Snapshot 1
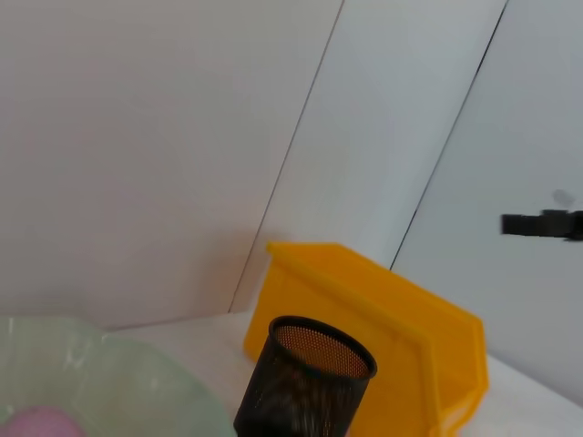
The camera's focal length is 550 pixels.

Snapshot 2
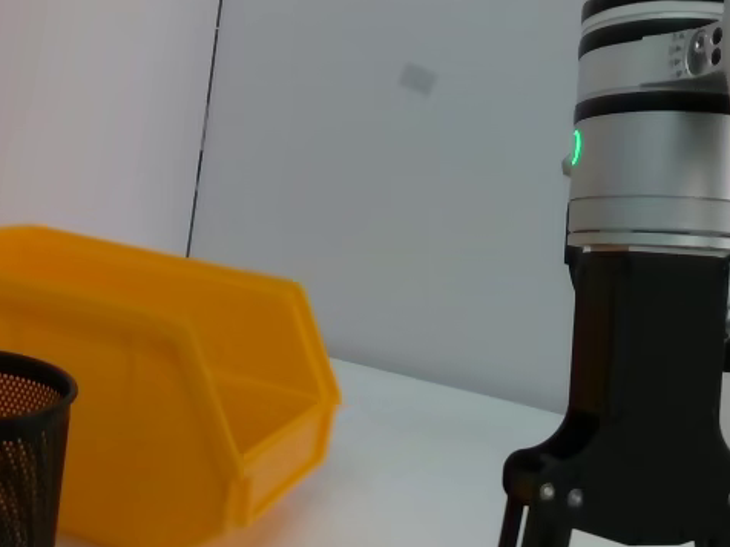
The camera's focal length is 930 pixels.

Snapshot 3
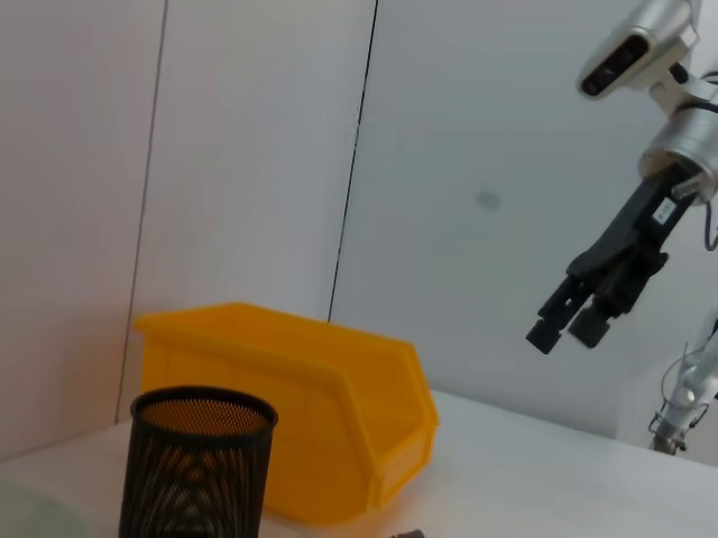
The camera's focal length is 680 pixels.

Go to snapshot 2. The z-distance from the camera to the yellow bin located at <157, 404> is 16.0 inches.
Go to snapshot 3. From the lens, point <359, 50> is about 35.5 inches away.
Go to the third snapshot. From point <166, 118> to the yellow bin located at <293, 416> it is 11.5 inches.
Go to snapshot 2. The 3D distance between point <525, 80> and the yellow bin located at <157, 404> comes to 20.0 inches.
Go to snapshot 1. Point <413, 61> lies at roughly 28.6 inches from the camera.
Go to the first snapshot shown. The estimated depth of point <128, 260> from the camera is 19.7 inches.
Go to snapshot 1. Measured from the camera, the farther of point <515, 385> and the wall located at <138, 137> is point <515, 385>.
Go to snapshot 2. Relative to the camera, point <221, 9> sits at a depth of 34.0 inches.
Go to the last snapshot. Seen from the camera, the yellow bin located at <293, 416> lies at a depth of 18.9 inches.
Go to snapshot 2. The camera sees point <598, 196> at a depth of 10.8 inches.
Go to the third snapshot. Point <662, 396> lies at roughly 77.4 inches from the camera.
